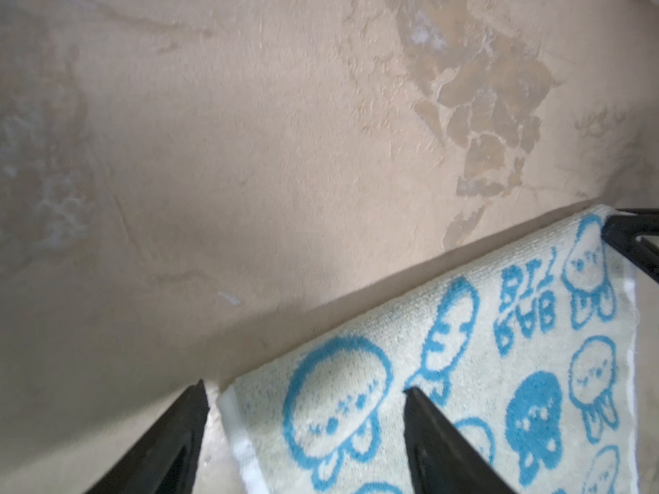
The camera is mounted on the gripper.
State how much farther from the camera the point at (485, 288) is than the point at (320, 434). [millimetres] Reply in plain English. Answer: Roughly 35 millimetres farther from the camera.
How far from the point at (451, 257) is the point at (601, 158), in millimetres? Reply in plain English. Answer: Around 135 millimetres.
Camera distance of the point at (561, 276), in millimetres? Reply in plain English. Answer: About 188 millimetres from the camera.
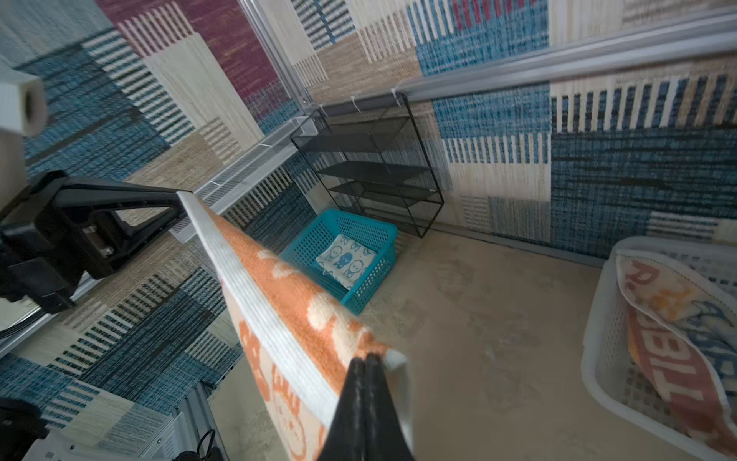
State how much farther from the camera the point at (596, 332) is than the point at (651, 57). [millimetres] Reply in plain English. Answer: Roughly 55 millimetres farther from the camera.
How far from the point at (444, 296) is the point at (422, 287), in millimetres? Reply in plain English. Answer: Around 61 millimetres.
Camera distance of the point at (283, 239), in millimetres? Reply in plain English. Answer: About 867 millimetres from the camera.
